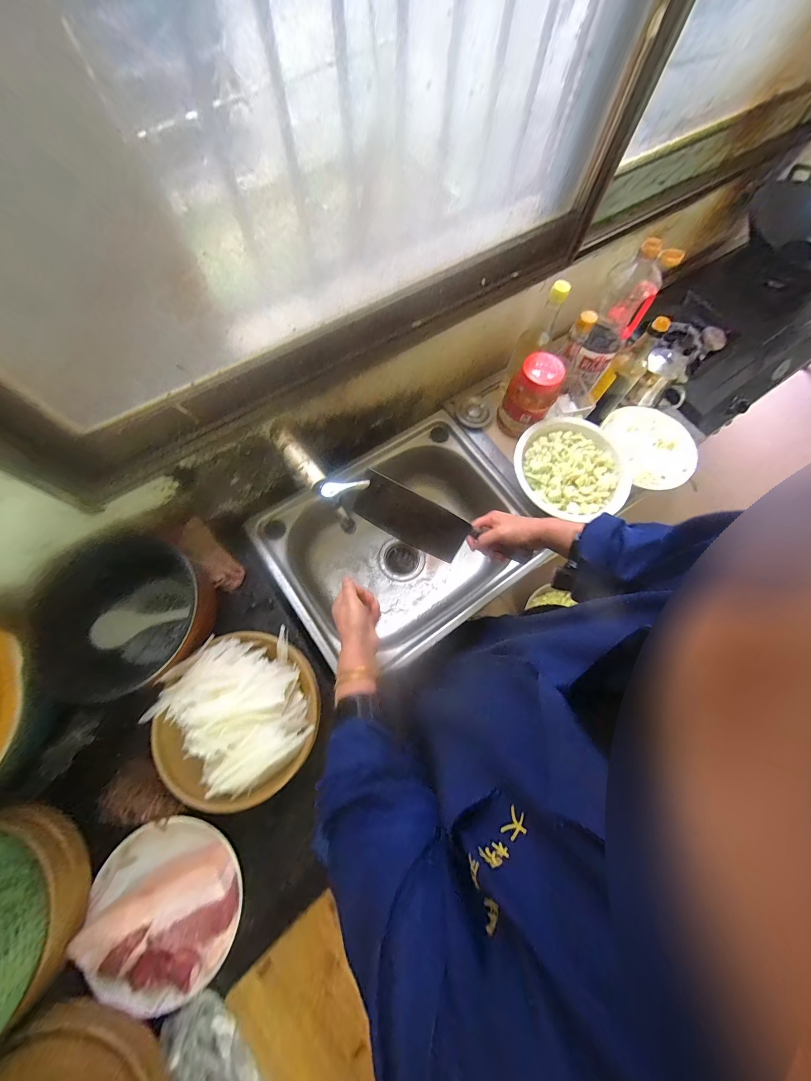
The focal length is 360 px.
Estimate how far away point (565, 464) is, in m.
0.707
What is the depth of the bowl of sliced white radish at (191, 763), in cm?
50.8
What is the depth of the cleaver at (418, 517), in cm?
60.1
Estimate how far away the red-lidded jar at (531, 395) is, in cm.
73.7
